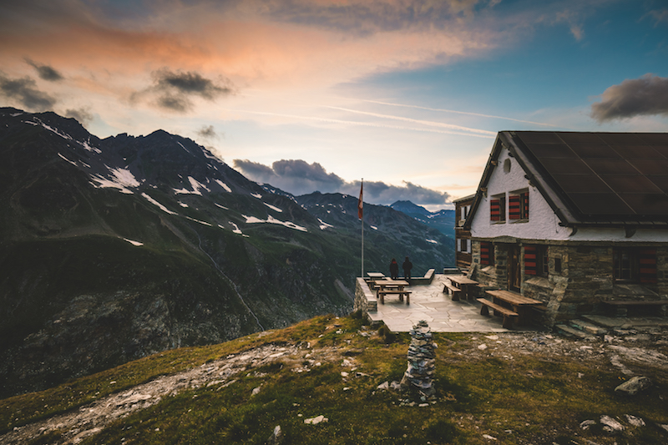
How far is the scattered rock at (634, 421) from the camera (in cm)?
550.4
